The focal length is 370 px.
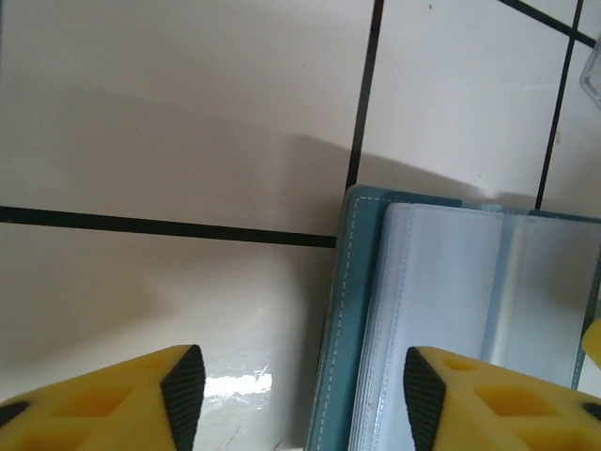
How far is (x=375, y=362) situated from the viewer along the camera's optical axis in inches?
4.36

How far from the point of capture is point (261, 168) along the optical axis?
0.113 m

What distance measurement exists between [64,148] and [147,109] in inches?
0.89

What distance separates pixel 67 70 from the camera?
0.089m

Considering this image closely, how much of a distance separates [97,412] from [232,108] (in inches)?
3.19

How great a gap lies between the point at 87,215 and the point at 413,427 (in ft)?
0.318

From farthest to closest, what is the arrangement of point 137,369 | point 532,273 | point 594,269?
point 594,269, point 532,273, point 137,369

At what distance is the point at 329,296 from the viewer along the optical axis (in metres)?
0.129

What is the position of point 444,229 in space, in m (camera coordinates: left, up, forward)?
(-0.047, -0.001, 0.119)

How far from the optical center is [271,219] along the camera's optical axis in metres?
0.117

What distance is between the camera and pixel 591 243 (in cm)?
17.3

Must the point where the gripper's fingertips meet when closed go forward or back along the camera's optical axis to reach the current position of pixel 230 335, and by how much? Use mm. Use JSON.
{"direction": "forward", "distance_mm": 23}

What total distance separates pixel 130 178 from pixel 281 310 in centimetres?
6.1

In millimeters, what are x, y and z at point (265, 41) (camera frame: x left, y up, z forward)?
(10, 54, 108)

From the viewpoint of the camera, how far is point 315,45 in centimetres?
11.4

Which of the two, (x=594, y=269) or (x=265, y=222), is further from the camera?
(x=594, y=269)

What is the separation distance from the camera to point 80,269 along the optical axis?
97mm

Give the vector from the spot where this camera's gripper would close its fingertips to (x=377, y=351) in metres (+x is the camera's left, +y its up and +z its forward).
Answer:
(-0.022, -0.003, 0.017)

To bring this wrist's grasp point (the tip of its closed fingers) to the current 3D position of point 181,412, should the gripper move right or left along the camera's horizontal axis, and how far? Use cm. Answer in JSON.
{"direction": "left", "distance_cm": 2.7}

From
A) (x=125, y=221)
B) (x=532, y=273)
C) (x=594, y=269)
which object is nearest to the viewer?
(x=125, y=221)

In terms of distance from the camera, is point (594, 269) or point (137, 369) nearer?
point (137, 369)

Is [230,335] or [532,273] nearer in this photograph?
[230,335]

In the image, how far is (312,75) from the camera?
0.377 ft

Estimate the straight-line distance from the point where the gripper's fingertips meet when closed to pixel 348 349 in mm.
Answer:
21

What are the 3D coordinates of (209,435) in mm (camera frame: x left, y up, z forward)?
(29, -67, 119)

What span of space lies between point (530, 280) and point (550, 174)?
0.169ft

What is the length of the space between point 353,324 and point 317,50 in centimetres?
8.4
